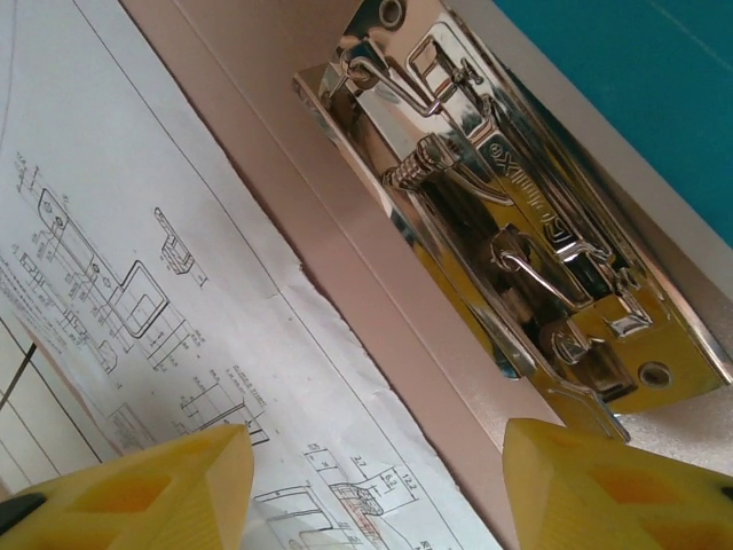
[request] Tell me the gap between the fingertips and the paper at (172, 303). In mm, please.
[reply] 112 mm
